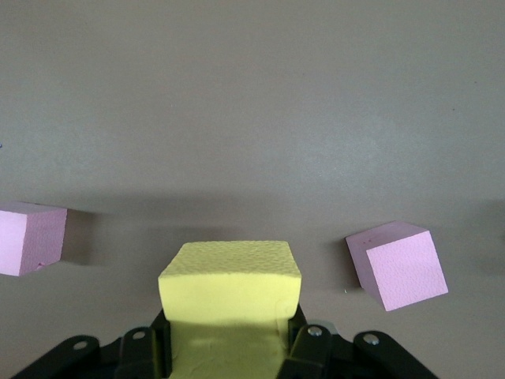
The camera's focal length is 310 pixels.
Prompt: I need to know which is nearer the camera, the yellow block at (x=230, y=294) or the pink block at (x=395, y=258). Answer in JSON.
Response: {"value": "yellow block"}

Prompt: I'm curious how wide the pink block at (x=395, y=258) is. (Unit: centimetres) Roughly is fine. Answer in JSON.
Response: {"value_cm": 8}

